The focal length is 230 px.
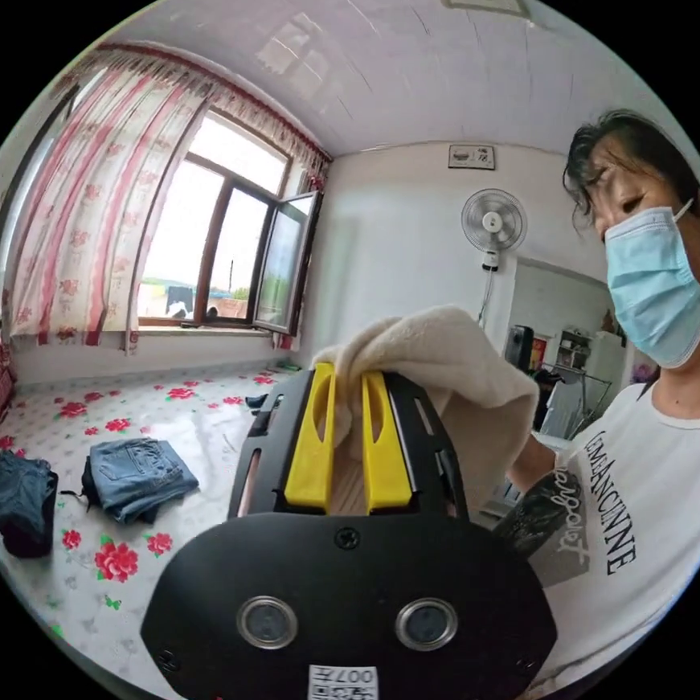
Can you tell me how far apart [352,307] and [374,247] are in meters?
0.615

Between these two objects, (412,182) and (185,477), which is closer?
(185,477)

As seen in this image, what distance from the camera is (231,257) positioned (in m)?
2.053

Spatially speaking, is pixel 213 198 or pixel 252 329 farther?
pixel 252 329

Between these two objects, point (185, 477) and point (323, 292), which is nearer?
point (185, 477)

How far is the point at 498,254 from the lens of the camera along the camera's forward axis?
1.490 m

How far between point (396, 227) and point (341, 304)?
918 millimetres

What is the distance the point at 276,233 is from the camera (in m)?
2.285

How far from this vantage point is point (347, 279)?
219.2 centimetres

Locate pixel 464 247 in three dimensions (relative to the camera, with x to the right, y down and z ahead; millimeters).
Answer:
(948, -873, 1649)

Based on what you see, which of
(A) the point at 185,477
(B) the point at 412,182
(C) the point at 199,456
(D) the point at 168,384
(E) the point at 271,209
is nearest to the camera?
(A) the point at 185,477

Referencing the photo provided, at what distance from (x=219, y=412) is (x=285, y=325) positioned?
48.49 inches

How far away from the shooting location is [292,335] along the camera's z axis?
216.6 centimetres

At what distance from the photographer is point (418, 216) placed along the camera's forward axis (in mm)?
1804

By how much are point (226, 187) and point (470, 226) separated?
2285 millimetres

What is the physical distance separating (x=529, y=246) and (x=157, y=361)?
314.4 centimetres

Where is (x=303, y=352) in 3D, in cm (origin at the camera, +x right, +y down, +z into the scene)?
(-54.0, 2.4, 257.9)

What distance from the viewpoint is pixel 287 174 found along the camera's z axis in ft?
7.144

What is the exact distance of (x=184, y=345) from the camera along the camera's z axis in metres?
1.636

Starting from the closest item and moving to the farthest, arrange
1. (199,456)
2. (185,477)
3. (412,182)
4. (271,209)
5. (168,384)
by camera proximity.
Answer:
(185,477), (199,456), (168,384), (412,182), (271,209)

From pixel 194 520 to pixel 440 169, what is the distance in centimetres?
288.5

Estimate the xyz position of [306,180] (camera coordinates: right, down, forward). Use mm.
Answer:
(-489, -1892, 2102)

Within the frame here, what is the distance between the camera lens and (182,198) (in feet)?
4.676
